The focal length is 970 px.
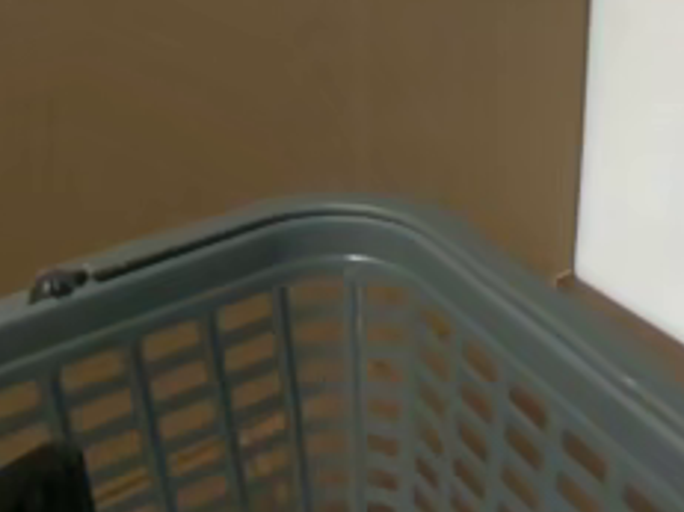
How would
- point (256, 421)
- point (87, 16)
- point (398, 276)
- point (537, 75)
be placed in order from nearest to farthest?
point (398, 276)
point (256, 421)
point (87, 16)
point (537, 75)

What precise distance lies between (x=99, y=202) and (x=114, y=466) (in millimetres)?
186

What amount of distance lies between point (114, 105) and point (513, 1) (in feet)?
1.004

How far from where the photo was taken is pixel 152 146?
0.595 meters

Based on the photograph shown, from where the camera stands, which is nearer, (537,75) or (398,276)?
(398,276)

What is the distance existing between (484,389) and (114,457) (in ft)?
0.563

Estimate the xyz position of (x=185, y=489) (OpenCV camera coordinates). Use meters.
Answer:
(-0.074, 0.113, 0.497)

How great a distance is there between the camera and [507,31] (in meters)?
0.708

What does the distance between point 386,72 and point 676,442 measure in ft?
1.309

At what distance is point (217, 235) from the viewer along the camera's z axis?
452 mm

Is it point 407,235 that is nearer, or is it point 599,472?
point 599,472

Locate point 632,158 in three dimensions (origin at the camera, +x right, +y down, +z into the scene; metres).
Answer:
(0.239, -0.080, 0.767)

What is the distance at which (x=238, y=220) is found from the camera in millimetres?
458

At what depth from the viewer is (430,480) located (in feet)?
1.618

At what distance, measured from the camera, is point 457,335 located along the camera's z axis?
430 mm

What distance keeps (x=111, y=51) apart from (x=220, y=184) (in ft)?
0.384

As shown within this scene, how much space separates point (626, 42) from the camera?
0.730m

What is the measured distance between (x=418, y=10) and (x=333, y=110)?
0.093m

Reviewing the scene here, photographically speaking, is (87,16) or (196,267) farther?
(87,16)

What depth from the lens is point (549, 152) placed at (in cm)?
79.0

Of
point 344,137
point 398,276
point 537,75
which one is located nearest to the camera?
point 398,276

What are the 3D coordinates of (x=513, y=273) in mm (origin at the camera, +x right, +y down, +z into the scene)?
(74, 7, 408)

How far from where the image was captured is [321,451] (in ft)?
1.708
